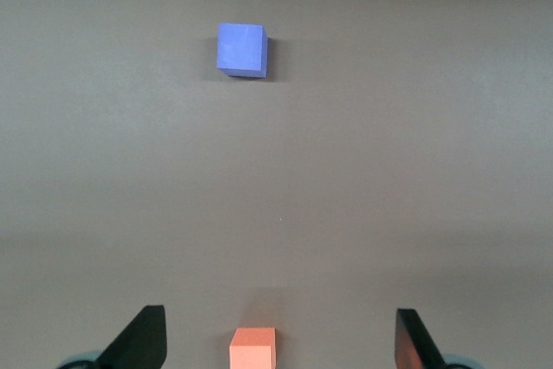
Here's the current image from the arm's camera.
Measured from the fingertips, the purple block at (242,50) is 43.8 cm away.
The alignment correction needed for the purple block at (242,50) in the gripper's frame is 7.7 cm to the left and 18.3 cm up.
